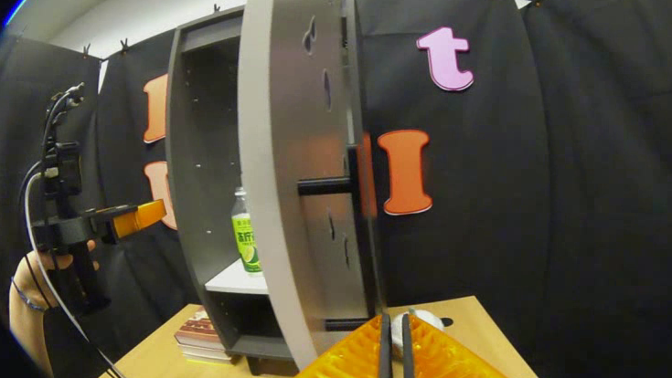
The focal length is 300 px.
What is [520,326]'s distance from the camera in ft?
3.183

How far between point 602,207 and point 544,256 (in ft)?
1.210

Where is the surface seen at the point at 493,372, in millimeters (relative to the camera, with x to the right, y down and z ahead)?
(48, 71, 69)

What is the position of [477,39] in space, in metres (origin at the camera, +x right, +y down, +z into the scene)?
(0.524, -0.670, 0.910)

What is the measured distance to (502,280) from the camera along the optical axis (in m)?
0.966

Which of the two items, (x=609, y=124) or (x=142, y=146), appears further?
(x=142, y=146)

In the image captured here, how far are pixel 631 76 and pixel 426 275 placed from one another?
3.470 ft

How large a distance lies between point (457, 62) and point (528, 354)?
1.522 meters

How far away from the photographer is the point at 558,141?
822mm

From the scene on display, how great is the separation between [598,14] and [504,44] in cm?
44.3

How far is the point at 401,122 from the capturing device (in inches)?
38.70

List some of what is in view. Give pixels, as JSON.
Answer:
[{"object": "wooden table", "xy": [152, 377]}, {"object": "black door handle", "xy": [330, 184]}, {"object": "bottle", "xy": [246, 231]}]

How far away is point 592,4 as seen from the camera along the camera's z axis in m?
0.470

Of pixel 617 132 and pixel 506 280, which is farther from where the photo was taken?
pixel 506 280

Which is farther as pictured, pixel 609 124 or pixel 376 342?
pixel 609 124

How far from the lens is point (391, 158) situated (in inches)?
39.35

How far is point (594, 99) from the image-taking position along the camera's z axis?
1.999ft

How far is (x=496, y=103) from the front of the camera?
2.995 feet
